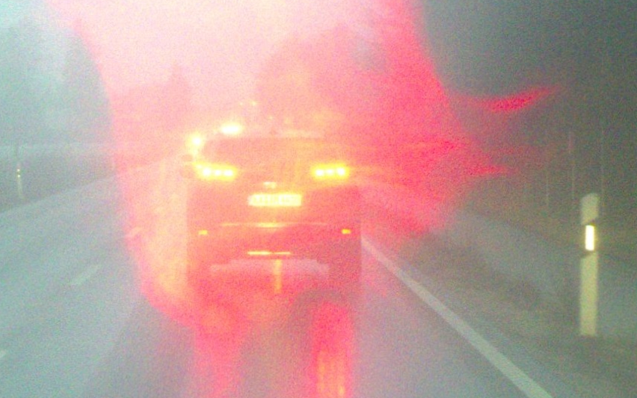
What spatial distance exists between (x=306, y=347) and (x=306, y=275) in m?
0.68

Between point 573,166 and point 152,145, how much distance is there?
6352 mm

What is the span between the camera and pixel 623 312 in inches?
757

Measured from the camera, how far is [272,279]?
2462 cm

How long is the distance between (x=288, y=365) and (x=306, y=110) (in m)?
2.44

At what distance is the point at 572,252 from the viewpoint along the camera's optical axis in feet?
62.8

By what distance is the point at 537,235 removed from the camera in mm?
19358

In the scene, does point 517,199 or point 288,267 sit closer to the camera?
point 517,199

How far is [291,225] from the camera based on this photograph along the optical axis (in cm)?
2443

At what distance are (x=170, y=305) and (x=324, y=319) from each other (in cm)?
148

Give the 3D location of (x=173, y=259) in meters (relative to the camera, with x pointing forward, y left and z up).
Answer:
(24.55, 1.39, -0.57)

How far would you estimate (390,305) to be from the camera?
80.4 ft

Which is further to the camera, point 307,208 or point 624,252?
point 307,208

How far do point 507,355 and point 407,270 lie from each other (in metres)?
6.82

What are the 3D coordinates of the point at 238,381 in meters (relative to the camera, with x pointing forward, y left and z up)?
(24.49, 0.76, -1.74)

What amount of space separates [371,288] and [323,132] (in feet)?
5.10

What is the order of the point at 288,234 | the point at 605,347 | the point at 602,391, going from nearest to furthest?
the point at 602,391 < the point at 605,347 < the point at 288,234

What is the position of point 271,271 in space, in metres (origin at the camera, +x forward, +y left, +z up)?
(24.64, 0.45, -0.69)

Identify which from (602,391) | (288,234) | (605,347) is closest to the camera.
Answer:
(602,391)

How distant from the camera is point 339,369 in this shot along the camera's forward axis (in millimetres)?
24527

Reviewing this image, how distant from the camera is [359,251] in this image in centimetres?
2453

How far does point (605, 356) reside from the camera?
1899 centimetres

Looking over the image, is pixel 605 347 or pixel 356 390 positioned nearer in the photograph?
pixel 605 347
